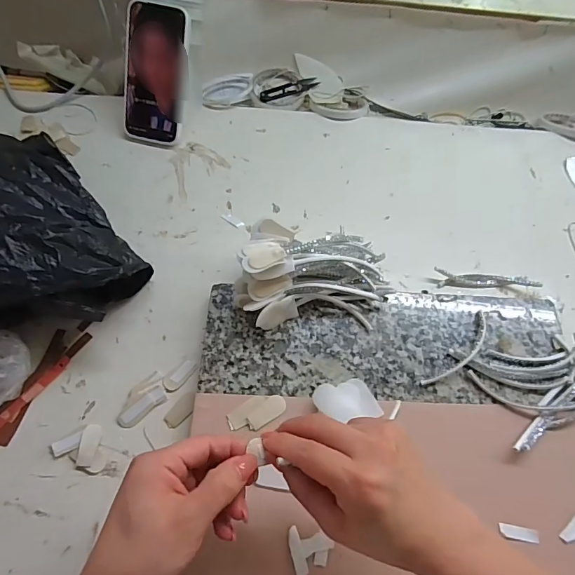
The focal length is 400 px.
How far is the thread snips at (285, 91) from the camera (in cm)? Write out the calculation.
Endpoints: (259, 99), (320, 81)
Actual span ≈ 10.1 cm
Span in the image = sqrt((320 - 259)^2 + (99 - 81)^2) = 64 px
Depth = focal length * actual span / span in the image = 400 * 10.1 / 64 = 63.1 cm
